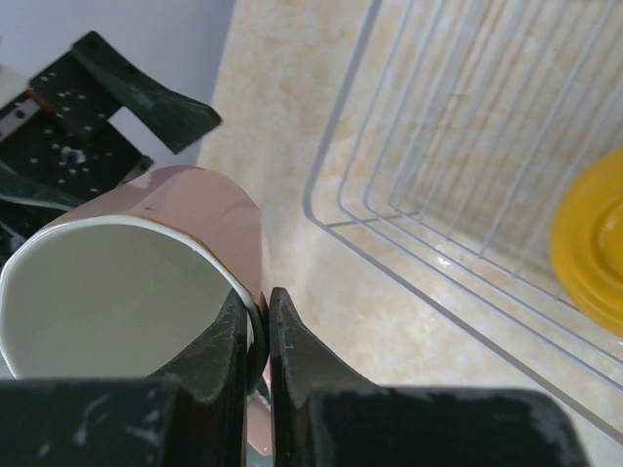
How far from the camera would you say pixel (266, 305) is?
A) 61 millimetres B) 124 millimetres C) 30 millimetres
B
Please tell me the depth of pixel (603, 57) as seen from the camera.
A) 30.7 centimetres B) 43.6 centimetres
A
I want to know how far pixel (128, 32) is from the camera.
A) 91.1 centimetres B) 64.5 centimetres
B
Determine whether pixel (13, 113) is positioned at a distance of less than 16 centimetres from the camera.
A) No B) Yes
A
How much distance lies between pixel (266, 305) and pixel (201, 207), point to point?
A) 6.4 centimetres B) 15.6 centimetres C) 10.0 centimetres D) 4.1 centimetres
D
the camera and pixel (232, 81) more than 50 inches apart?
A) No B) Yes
A
